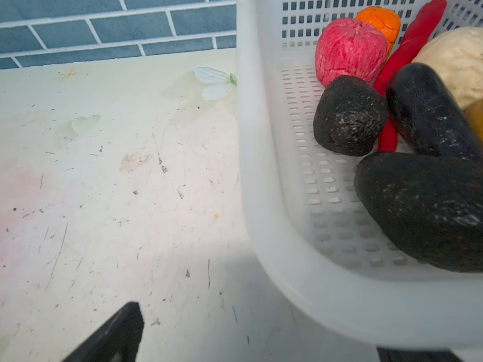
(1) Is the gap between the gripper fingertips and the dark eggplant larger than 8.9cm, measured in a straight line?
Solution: Yes
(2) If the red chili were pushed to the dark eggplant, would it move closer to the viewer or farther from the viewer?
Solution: closer
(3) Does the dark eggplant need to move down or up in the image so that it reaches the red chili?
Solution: up
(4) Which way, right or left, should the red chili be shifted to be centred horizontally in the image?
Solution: left
